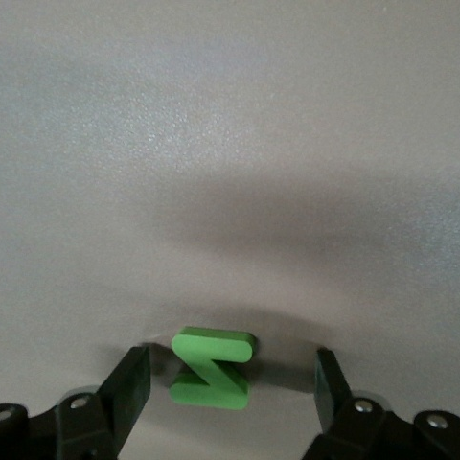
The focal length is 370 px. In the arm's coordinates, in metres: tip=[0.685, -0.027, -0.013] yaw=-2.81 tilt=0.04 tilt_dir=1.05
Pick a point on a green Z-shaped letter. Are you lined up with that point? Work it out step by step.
Green Z-shaped letter: at (212, 369)
Spot straight below the gripper: (231, 374)
Offset right in the picture: about -0.006 m
Offset up in the picture: about 0.010 m
Picture right, in the arm's axes = (cos(yaw), sin(yaw)) = (cos(-2.81), sin(-2.81)) = (-0.946, -0.326)
Picture up, in the arm's axes = (-sin(yaw), cos(yaw)) = (0.326, -0.946)
Move = offset right * picture right + offset up * picture up = -0.006 * (-0.946, -0.326) + 0.010 * (0.326, -0.946) = (0.009, -0.008) m
Target = tip + move = (0.685, -0.027) + (0.009, -0.008) = (0.694, -0.035) m
Length of the move = sqrt(0.009^2 + (-0.008)^2) = 0.012 m
Lined up (within 0.02 m)? 0.012 < 0.02, so yes
